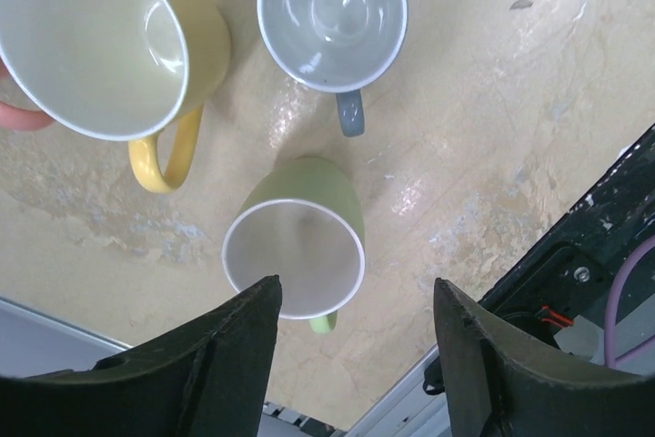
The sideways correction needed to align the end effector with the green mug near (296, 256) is 0.049 meters left.
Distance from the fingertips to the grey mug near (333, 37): 0.186 meters.
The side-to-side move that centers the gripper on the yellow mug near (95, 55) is 0.143 meters left.
